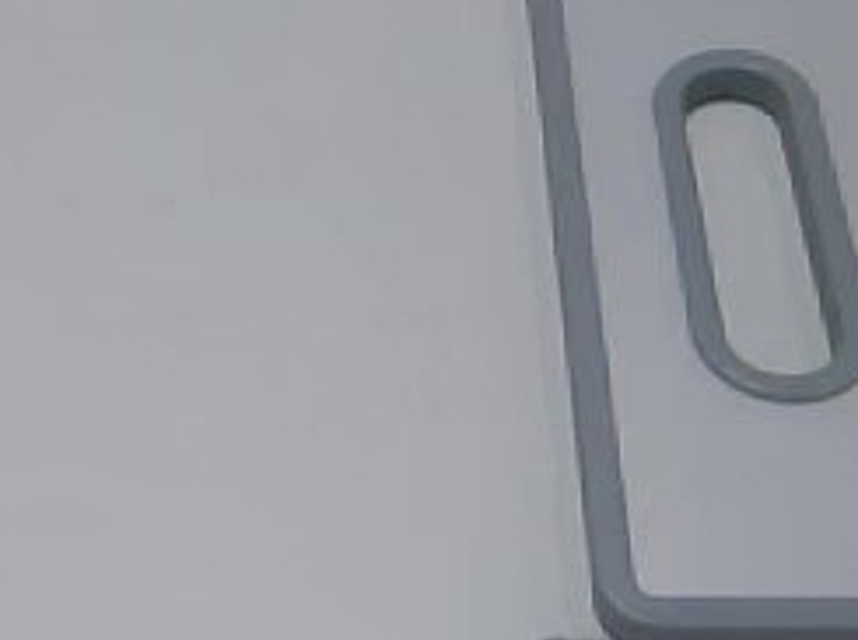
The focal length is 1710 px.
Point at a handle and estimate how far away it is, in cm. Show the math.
Position in the image: (709, 78)
Endpoints: (676, 248), (842, 206)
Size in the image = sqrt((842 - 676)**2 + (248 - 206)**2) = 171 px
True size ~ 4.2 cm
Distance from the camera = focal length * true size / size in the image = 1710 * 4.2 / 171 = 42.0 cm
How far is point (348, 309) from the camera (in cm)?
42.3
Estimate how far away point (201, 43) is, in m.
0.490
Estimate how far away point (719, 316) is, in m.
0.406
